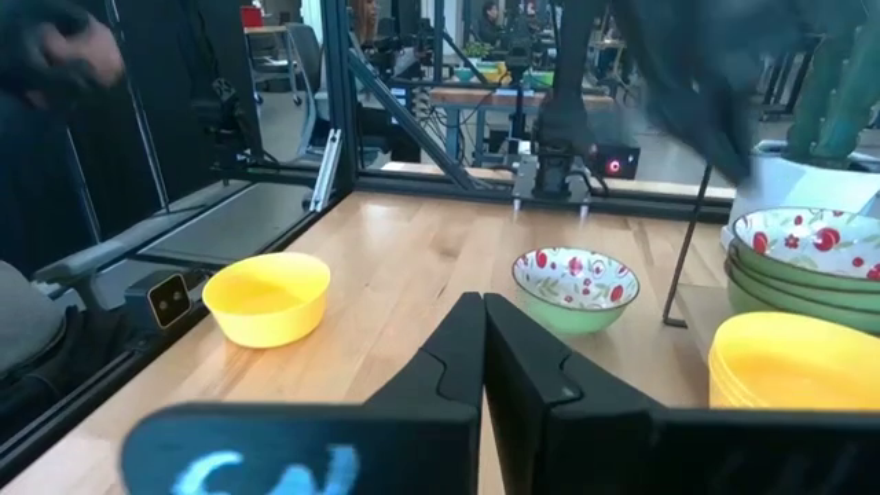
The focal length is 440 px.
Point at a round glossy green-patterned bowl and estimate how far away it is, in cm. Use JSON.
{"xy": [862, 321], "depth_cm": 28.6}
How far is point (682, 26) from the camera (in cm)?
28.6
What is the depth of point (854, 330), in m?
0.282
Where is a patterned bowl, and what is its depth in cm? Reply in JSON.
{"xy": [579, 286], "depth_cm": 47.9}
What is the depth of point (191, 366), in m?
0.392
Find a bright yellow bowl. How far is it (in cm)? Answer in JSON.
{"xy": [264, 296], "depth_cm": 48.5}
